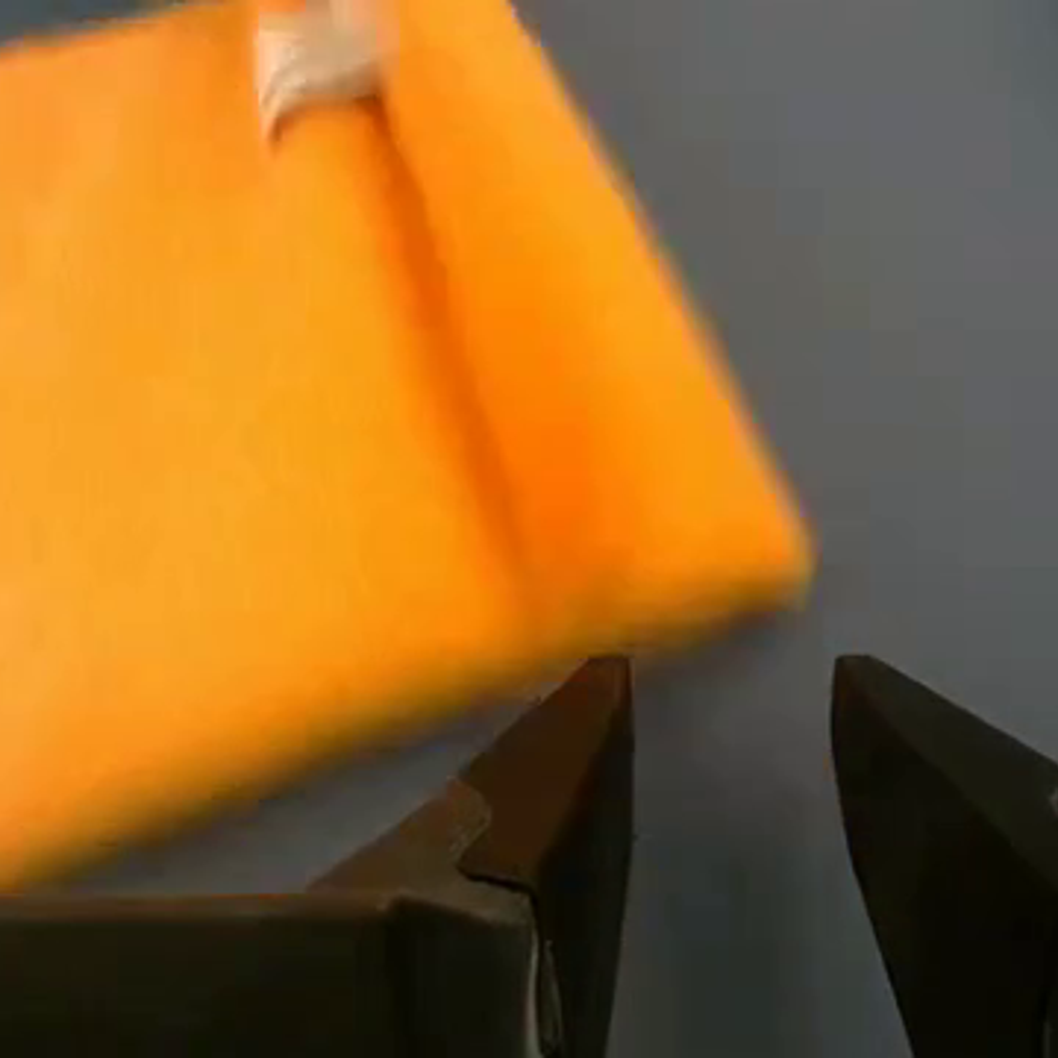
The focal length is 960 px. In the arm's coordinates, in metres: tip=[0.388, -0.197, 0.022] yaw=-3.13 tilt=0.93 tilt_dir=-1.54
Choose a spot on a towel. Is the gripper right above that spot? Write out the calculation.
Towel: at (136, 442)
Where the gripper would land: (723, 771)
Offset right in the image ≈ -0.087 m
Offset up in the image ≈ 0.048 m
Image right, in the arm's axes = (cos(yaw), sin(yaw)) = (cos(-3.13), sin(-3.13)) = (-1.000, -0.012)
Image up, in the arm's axes = (-sin(yaw), cos(yaw)) = (0.012, -1.000)
Move = offset right × image right + offset up × image up = -0.087 × (-1.000, -0.012) + 0.048 × (0.012, -1.000) = (0.088, -0.047) m
Target = tip + move = (0.388, -0.197) + (0.088, -0.047) = (0.476, -0.244) m
Distance to move = √(0.088² + (-0.047)²) = 0.100 m
Lined up (within 0.02 m)? 0.100 ≥ 0.02, so no
